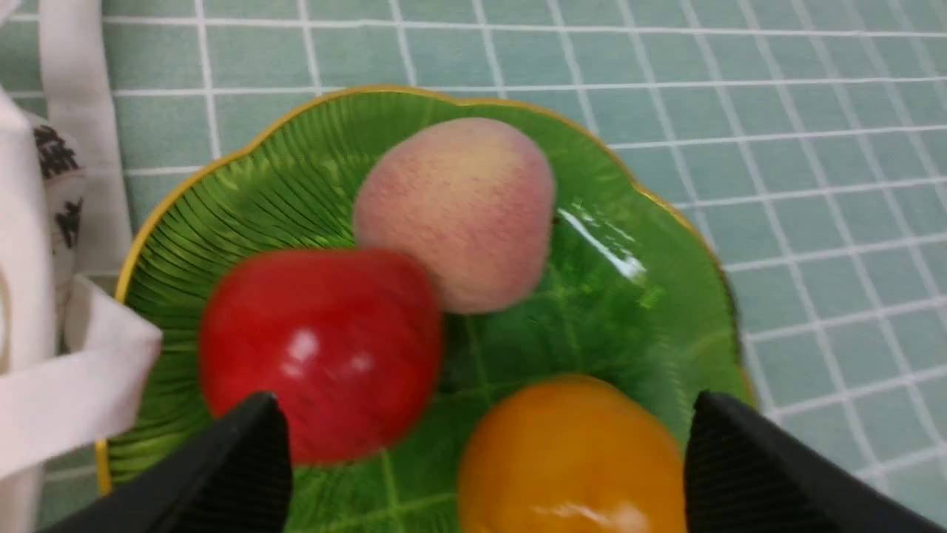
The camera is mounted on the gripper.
The apple at (x=318, y=352) measures 7.3 cm across.
From the plate at (x=628, y=295) to the apple at (x=318, y=352) it is 16.6 cm.
The camera sees the plate at (x=628, y=295) at a depth of 30.9 cm.
